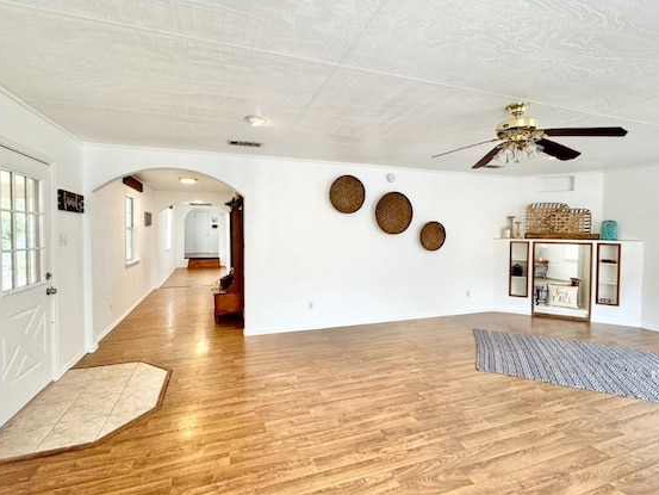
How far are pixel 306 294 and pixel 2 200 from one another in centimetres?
340

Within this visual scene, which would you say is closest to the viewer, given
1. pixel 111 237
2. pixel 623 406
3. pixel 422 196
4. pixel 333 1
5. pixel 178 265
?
pixel 333 1

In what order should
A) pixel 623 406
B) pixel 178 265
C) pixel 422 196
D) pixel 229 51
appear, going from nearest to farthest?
pixel 229 51 < pixel 623 406 < pixel 422 196 < pixel 178 265

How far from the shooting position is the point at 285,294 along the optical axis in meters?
4.59

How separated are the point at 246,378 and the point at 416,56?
9.86 ft

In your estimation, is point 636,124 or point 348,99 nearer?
point 348,99

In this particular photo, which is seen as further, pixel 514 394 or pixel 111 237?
pixel 111 237

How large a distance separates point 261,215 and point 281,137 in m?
1.28

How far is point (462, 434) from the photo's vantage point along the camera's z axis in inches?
93.9

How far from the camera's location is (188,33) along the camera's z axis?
155cm

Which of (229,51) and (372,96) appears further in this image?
(372,96)

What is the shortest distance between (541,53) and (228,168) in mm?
3426

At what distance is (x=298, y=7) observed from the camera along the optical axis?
4.52 feet

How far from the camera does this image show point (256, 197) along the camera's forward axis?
434 cm

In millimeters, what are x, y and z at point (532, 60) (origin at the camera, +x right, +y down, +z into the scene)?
(1155, -1077, 1870)

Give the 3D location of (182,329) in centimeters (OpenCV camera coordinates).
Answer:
(-215, 119, 459)

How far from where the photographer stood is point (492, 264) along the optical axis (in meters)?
5.99

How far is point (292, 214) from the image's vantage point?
4.54 m

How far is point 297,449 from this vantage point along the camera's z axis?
2161 millimetres

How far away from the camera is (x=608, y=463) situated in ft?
7.03

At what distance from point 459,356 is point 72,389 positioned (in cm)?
395

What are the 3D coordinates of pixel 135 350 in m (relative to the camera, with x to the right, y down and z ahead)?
(-2.34, 1.23, 3.76)

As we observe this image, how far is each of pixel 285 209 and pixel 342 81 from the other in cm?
256
